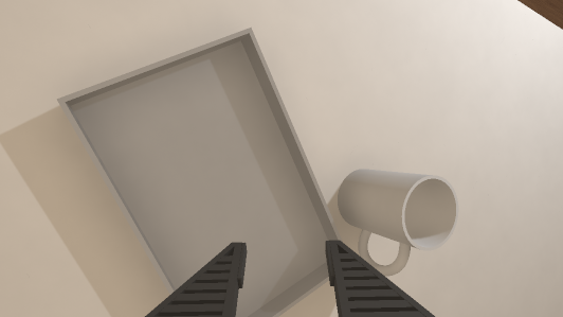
Please report the distance between the fingertips and the tray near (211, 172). Use a full sentence.
The tray is located 187 mm from the end effector's fingertips.
Find the gripper displacement, left-right and up-down in the camera view, that aligns it with pixel (33, 248). Use a full sentence.
The horizontal and vertical correction to target pixel (33, 248) is 198 mm to the left and 86 mm down.
How far apart are the jaw tips and the mug? Use a full sentence.
Measured at the fingertips, my distance to the mug is 181 mm.
